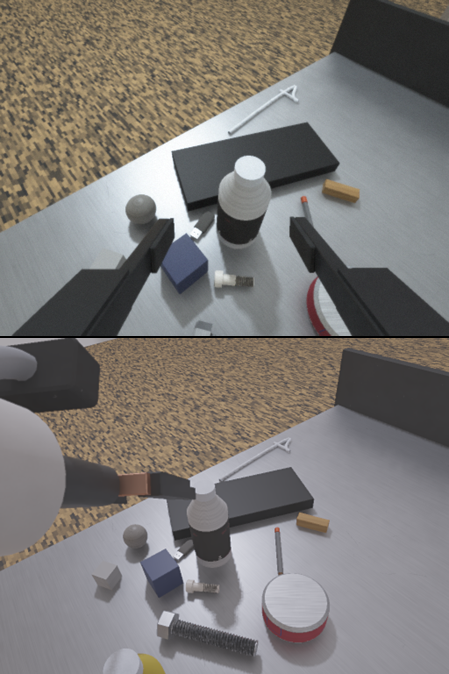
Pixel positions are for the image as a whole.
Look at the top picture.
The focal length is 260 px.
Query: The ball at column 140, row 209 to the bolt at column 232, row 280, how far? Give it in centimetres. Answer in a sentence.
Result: The Euclidean distance from the ball at column 140, row 209 to the bolt at column 232, row 280 measures 14.2cm.
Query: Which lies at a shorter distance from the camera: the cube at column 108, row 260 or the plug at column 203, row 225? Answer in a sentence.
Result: Between the cube at column 108, row 260 and the plug at column 203, row 225, the one that comes first in depth is the cube.
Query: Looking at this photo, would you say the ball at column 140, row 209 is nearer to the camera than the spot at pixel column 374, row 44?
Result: Yes
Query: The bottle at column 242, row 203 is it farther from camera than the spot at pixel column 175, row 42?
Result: No
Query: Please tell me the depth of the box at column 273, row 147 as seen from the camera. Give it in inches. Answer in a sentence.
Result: The z-distance from the camera to the box at column 273, row 147 is 17.1in.
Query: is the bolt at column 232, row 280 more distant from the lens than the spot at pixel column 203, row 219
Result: No
